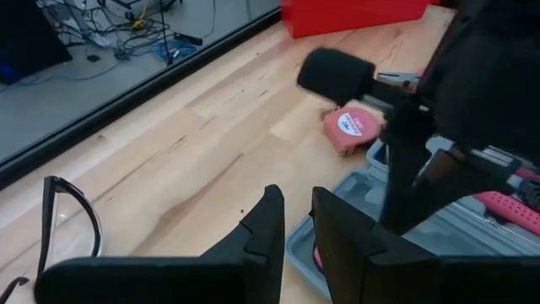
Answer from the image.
(1) distance from camera to the point at <109, 70>, in metres?
Solution: 1.920
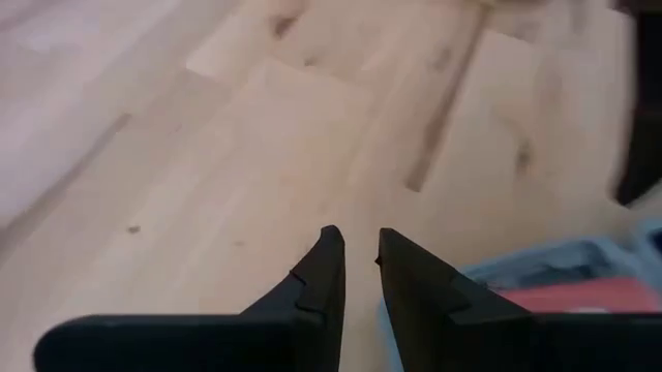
(2) distance from camera to the point at <548, 50>, in metres?
Solution: 0.249
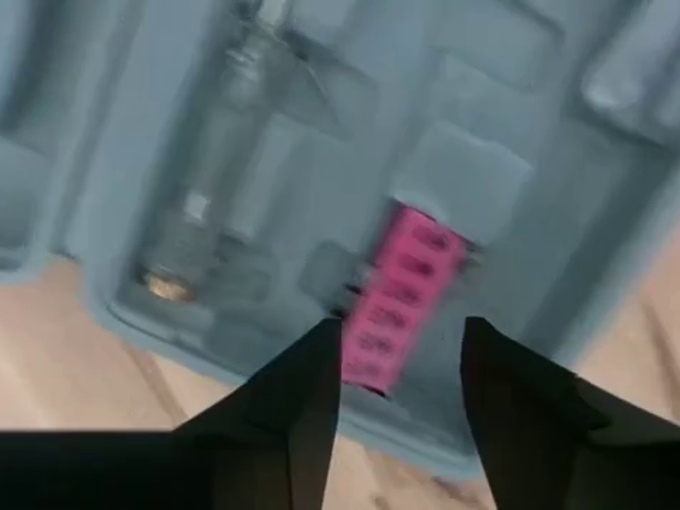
(3) distance from camera to the point at <58, 71>, in metres?
Solution: 0.126
